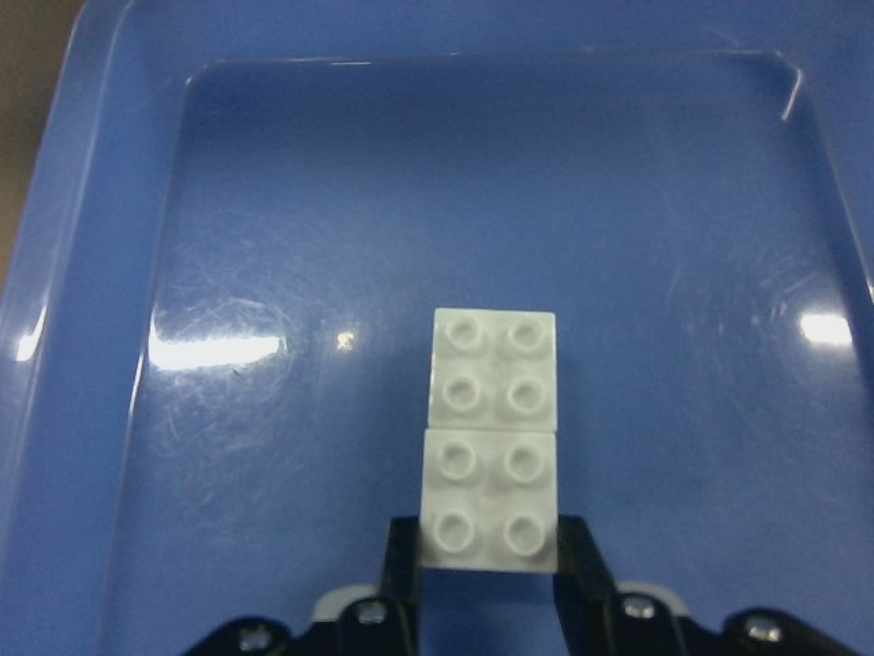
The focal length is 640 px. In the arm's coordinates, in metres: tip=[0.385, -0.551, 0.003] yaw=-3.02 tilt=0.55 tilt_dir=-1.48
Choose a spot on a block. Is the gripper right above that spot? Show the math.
Block: pixel (493, 356)
Spot straight below the gripper: (486, 556)
Gap right in the image ~ 0.003 m
Gap up in the image ~ 0.046 m
Image right, in the arm's axes = (cos(yaw), sin(yaw)) = (cos(-3.02), sin(-3.02)) = (-0.993, -0.121)
Image up, in the arm's axes = (-sin(yaw), cos(yaw)) = (0.121, -0.993)
Move = gap right * image right + gap up * image up = 0.003 * (-0.993, -0.121) + 0.046 * (0.121, -0.993) = (0.003, -0.046) m
New position = tip + move = (0.385, -0.551) + (0.003, -0.046) = (0.388, -0.597) m
Distance to move = sqrt(0.003**2 + (-0.046)**2) = 0.046 m
Lined up (within 0.02 m)? 0.046 >= 0.02, so no
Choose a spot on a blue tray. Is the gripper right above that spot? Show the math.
Blue tray: pixel (271, 178)
Spot straight below the gripper: (486, 556)
Gap right in the image ~ -0.064 m
Gap up in the image ~ 0.118 m
Image right, in the arm's axes = (cos(yaw), sin(yaw)) = (cos(-3.02), sin(-3.02)) = (-0.993, -0.121)
Image up, in the arm's axes = (-sin(yaw), cos(yaw)) = (0.121, -0.993)
Move = gap right * image right + gap up * image up = -0.064 * (-0.993, -0.121) + 0.118 * (0.121, -0.993) = (0.078, -0.109) m
New position = tip + move = (0.385, -0.551) + (0.078, -0.109) = (0.463, -0.660) m
Distance to move = sqrt(0.078**2 + (-0.109)**2) = 0.134 m
Lined up (within 0.02 m)? 0.134 >= 0.02, so no
